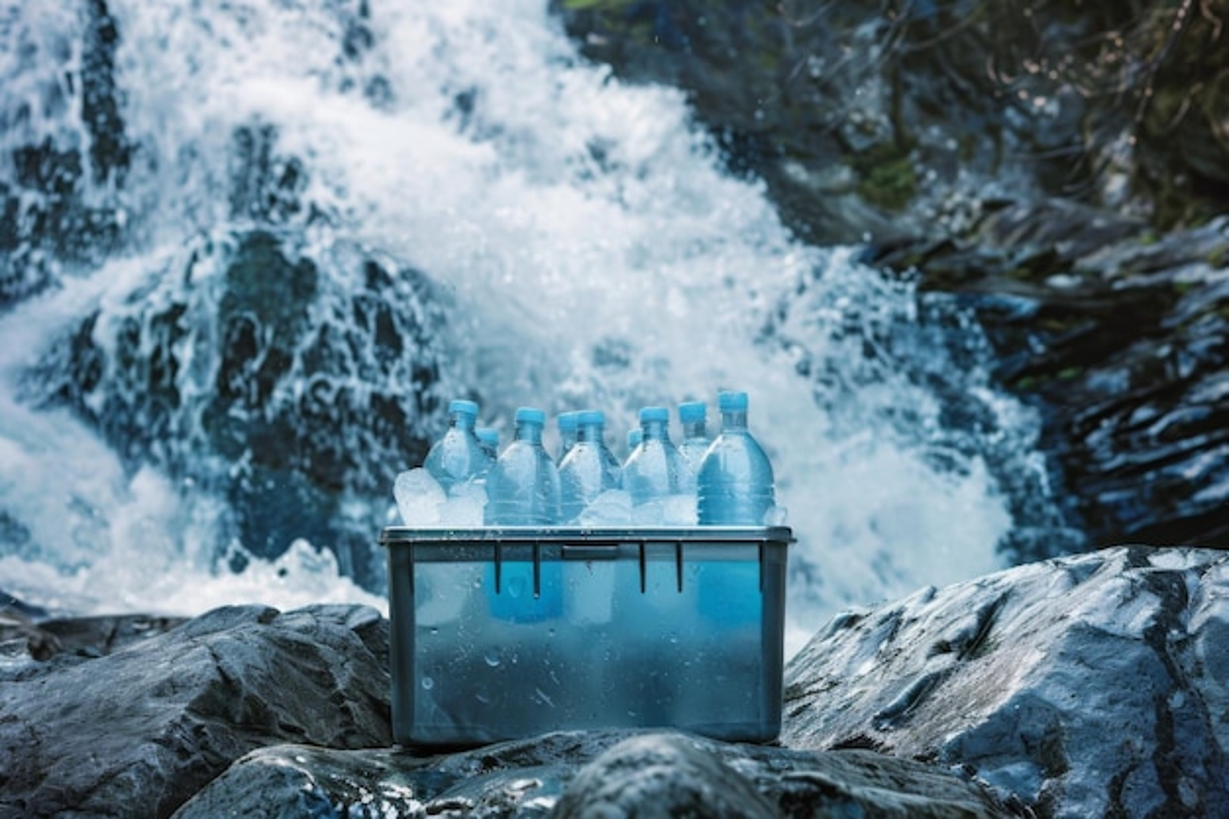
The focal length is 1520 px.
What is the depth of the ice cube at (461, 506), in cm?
326.2
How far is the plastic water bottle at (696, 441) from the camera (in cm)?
338.1
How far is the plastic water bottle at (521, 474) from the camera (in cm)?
314.6
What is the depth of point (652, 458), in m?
3.244
